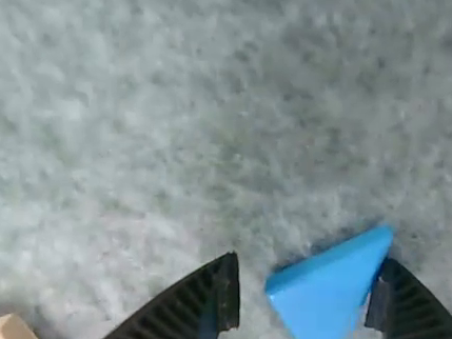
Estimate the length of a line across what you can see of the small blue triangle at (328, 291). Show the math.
Physical size ≈ 2.3 cm
Endpoints: (280, 270), (362, 306)
Size in the image = √((362 - 280)² + (306 - 270)²) = 90 px
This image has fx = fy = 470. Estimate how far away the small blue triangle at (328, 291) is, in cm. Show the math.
Depth = focal length × physical size / size in the image = 470 × 2.3 / 90 = 12.0 cm
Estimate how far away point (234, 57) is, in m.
0.105
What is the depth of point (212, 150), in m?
0.114
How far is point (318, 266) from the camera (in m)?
0.118
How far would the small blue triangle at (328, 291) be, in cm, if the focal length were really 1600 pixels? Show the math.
Depth = focal length × physical size / size in the image = 1600 × 2.3 / 90 = 40.9 cm
